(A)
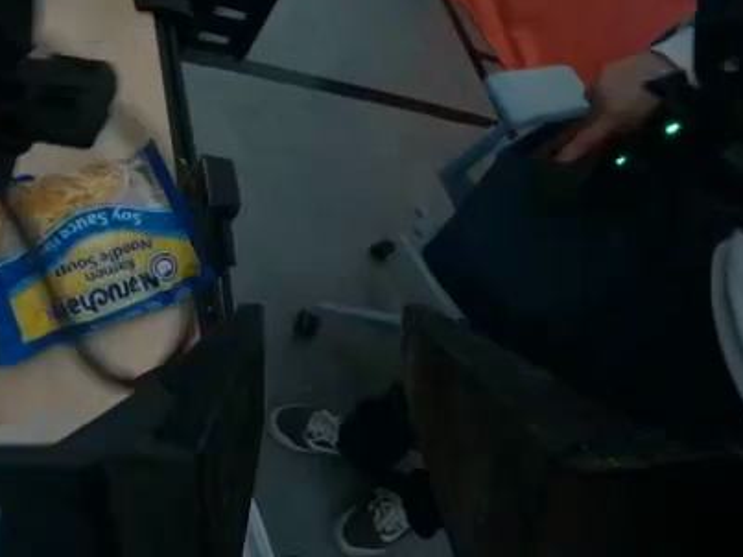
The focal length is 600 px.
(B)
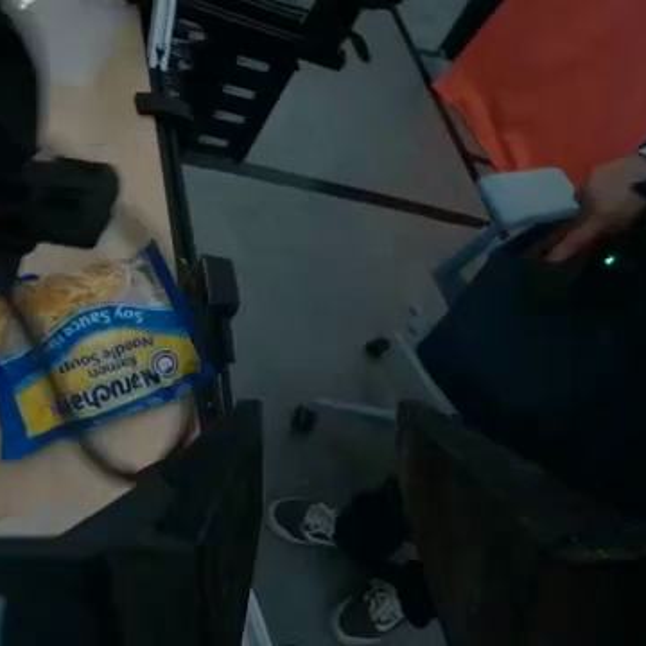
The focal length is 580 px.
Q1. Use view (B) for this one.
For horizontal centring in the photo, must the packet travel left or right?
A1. right

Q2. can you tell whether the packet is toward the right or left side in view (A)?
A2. left

